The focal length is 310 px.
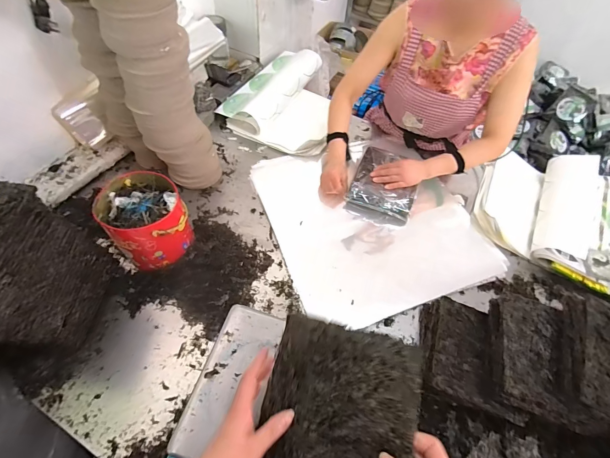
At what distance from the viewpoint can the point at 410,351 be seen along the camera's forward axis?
1.172 ft

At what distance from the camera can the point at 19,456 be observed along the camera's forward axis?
598 millimetres

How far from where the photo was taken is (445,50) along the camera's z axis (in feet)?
2.721

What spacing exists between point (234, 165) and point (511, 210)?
891 mm

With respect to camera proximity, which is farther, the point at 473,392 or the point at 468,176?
the point at 468,176

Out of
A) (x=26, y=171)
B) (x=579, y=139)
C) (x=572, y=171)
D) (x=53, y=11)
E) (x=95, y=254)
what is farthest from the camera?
(x=579, y=139)

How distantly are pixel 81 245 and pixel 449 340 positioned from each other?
0.773 m

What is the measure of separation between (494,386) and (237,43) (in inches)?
53.66

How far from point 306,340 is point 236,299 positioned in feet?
1.248

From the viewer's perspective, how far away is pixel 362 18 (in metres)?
2.310

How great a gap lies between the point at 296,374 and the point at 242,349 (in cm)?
17.1

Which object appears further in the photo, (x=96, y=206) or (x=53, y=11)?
(x=53, y=11)

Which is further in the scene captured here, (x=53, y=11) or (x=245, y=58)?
(x=245, y=58)

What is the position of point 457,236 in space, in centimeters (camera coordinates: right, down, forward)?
(43.4, 2.2, 89.7)

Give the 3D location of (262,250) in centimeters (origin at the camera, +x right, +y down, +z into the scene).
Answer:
(-11.3, 5.8, 83.5)

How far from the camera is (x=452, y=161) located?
0.902m

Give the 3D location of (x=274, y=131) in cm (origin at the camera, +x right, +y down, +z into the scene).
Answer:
(-10.7, -33.7, 108.7)

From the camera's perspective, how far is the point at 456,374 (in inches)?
24.50

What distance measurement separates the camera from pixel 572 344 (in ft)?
1.873

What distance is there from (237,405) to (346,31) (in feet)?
7.547

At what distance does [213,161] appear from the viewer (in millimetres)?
923

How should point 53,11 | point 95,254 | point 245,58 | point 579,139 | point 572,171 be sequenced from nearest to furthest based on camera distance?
point 95,254
point 53,11
point 572,171
point 245,58
point 579,139

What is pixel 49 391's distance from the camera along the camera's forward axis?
24.20 inches
